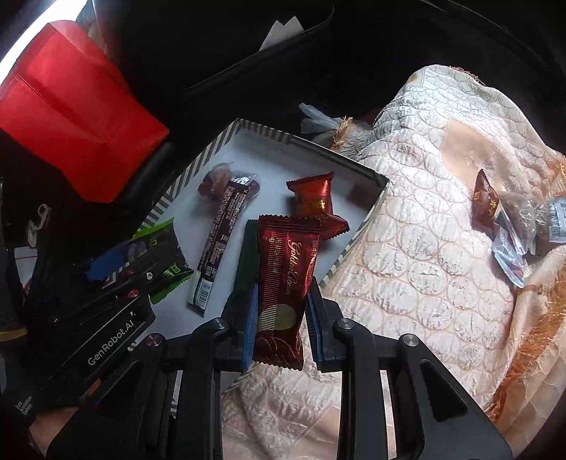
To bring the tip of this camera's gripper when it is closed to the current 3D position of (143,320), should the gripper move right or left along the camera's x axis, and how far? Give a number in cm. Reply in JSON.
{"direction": "left", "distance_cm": 7.2}

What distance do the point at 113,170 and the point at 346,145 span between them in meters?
0.431

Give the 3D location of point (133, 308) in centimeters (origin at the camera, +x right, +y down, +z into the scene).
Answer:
(-7.2, 3.8, 8.4)

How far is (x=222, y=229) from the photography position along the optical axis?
0.216m

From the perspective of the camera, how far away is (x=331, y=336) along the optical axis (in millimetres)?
73

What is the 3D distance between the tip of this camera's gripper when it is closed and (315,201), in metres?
0.101

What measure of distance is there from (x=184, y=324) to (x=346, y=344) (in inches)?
8.40

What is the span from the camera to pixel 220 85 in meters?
0.247

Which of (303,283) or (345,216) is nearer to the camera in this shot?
(303,283)

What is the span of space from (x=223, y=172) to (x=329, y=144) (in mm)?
307

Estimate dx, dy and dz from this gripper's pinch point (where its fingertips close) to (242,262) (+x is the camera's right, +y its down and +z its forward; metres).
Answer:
(-0.040, -0.004, 0.093)

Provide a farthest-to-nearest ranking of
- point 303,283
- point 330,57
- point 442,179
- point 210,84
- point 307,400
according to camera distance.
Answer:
point 330,57 > point 210,84 > point 442,179 > point 307,400 > point 303,283

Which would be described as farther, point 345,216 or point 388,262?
point 345,216

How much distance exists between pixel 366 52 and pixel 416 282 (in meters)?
0.667

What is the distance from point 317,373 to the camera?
160mm

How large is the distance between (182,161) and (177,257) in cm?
21.5

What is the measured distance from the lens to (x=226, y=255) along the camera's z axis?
0.236 meters

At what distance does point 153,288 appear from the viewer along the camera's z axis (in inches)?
6.11

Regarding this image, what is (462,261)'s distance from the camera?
0.521 ft

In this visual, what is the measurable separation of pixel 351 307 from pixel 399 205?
0.113 m

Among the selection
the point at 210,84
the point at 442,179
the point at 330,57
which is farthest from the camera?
the point at 330,57

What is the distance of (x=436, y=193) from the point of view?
0.198 meters

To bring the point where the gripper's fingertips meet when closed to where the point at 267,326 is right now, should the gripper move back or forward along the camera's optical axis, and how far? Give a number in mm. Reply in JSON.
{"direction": "back", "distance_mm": 25}

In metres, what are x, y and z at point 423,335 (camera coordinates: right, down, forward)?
(0.129, 0.094, 0.148)

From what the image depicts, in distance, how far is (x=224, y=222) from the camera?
21.6cm

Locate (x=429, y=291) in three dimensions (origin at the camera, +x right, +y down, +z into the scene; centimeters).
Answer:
(13.7, 5.5, 16.1)

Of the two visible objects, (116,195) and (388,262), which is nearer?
(388,262)
